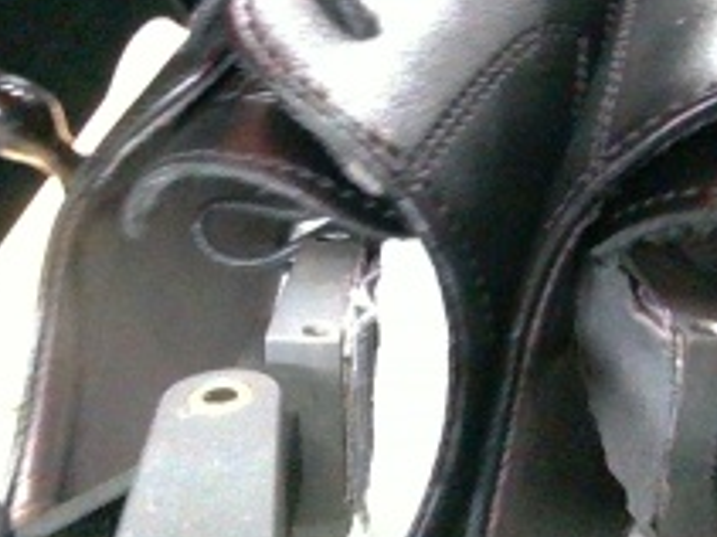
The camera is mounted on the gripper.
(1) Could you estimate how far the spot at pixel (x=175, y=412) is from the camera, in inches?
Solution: 2.8 in.
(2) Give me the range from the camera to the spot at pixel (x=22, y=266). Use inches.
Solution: 18.7 in.
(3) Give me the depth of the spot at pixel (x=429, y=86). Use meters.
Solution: 0.103 m.
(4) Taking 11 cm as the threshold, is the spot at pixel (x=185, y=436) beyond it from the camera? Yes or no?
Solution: No.
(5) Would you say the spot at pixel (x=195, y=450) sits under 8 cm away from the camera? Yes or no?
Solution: Yes.
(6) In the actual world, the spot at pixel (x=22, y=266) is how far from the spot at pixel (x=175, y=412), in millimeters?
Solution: 449 mm.
